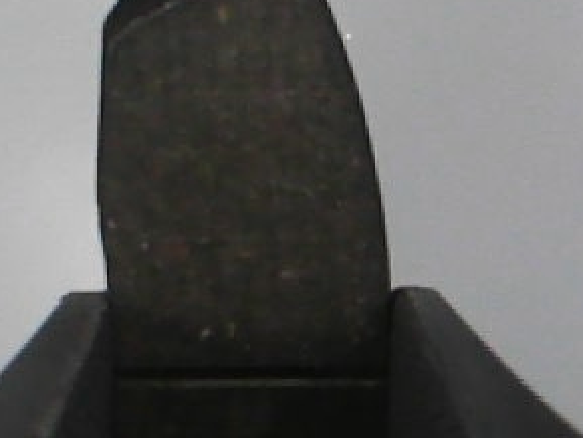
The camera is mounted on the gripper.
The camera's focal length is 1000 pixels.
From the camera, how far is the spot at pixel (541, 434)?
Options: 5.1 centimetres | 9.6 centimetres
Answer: 9.6 centimetres
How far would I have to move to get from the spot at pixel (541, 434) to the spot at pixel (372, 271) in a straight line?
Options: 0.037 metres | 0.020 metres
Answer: 0.037 metres
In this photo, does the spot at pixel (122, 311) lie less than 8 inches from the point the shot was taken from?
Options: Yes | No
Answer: Yes
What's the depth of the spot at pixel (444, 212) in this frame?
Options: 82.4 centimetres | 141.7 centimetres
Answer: 141.7 centimetres
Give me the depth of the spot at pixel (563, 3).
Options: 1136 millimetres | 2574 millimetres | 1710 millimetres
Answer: 1710 millimetres
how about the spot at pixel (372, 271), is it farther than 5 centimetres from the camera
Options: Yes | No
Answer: Yes
